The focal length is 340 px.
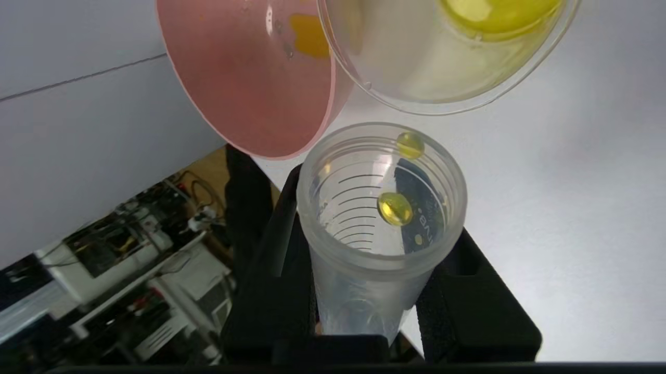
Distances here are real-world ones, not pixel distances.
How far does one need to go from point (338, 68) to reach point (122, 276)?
263.1 centimetres

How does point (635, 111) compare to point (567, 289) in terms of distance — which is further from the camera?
point (567, 289)

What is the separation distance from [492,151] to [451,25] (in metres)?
0.085

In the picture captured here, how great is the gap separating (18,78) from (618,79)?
42.4cm

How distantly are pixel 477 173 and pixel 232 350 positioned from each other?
0.703ft

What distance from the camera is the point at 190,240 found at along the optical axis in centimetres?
245.9

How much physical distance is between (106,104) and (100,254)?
2354 millimetres

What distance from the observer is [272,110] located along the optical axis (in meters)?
0.268

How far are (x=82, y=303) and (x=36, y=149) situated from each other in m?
2.379

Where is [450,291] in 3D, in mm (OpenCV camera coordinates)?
(27, 24, 74)

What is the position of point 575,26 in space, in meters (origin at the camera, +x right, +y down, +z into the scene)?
(0.122, -0.079, 0.165)

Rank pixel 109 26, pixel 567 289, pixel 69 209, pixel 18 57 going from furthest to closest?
1. pixel 69 209
2. pixel 109 26
3. pixel 18 57
4. pixel 567 289

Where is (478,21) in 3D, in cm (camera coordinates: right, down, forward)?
(8.3, -9.1, 18.5)

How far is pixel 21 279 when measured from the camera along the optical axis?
232.0cm

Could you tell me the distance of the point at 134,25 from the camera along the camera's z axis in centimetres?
32.1

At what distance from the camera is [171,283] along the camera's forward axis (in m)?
2.374

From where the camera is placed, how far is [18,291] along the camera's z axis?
2.284 metres

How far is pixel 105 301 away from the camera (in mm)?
2230

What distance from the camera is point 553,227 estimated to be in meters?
0.223

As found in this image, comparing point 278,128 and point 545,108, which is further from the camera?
point 278,128

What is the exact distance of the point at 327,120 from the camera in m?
0.186

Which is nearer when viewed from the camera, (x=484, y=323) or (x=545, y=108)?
(x=484, y=323)

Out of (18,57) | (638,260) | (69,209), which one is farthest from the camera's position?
(69,209)
